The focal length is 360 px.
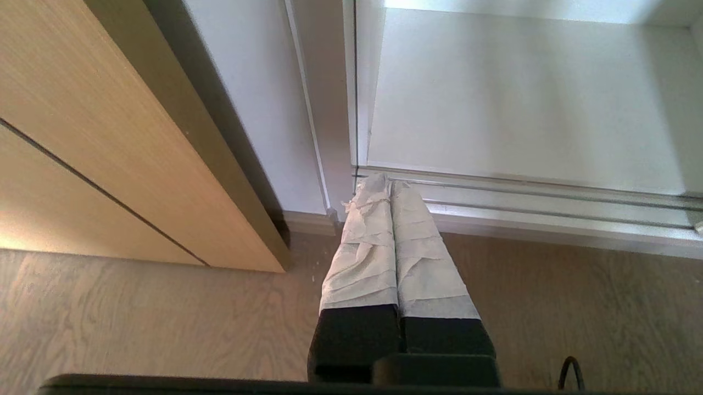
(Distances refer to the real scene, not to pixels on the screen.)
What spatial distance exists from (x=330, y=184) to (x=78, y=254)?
1.824 ft

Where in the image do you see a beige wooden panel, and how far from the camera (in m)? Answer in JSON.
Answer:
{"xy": [110, 137], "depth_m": 0.307}

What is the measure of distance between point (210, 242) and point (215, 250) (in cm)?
5.1

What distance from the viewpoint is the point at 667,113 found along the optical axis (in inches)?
31.44

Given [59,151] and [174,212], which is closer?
[59,151]

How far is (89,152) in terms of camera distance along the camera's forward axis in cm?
33.4

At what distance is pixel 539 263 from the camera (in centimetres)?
73.3

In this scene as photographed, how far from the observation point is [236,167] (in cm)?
41.5

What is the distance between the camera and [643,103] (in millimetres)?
812

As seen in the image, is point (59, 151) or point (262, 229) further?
point (262, 229)

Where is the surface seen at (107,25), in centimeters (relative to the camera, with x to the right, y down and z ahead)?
(-14.4, -10.4, 20.7)

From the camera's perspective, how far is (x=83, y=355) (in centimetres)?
67.1

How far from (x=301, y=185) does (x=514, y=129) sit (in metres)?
0.497

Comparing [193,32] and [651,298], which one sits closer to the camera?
[193,32]

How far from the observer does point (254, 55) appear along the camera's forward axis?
356 millimetres

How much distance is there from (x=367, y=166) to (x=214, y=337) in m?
0.451

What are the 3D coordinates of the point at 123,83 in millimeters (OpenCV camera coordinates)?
(-158, -82, 242)

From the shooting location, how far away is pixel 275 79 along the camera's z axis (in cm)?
38.9
